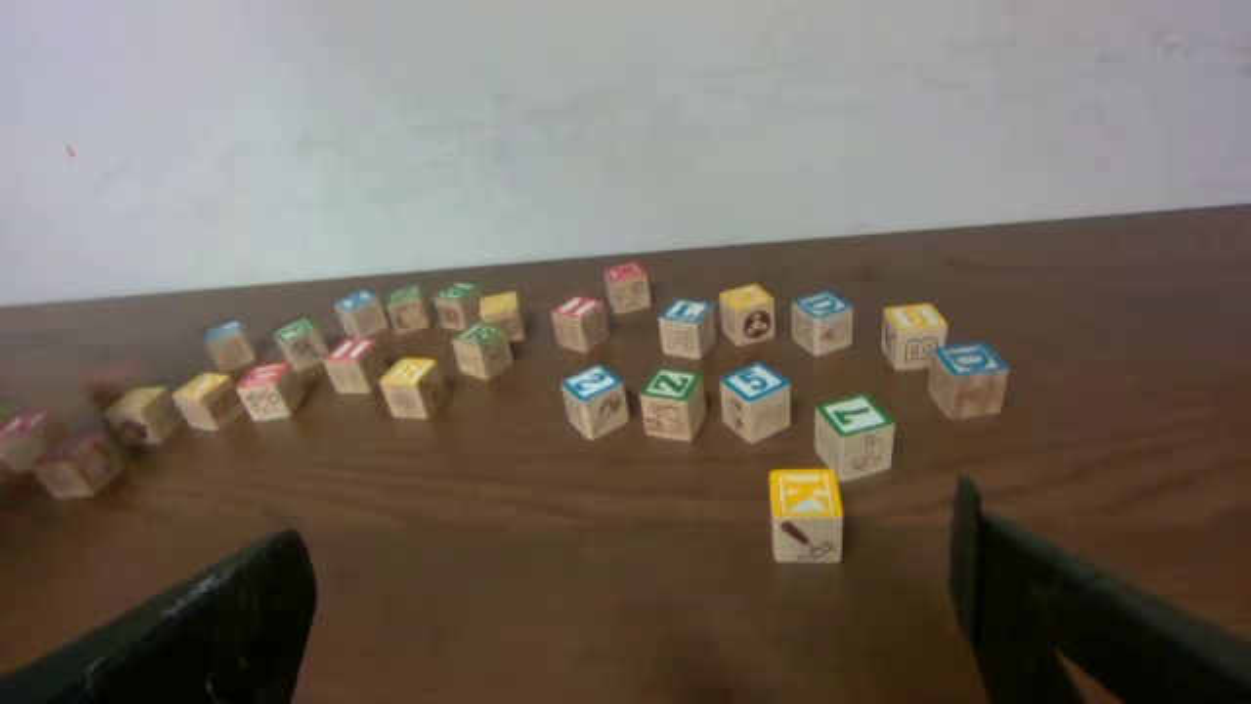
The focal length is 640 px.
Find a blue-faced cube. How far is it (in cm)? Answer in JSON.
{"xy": [966, 368], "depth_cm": 35.0}
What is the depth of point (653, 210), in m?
0.608
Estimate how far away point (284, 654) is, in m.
0.085
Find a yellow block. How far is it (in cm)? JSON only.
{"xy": [806, 497], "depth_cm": 28.7}
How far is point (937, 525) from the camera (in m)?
0.300
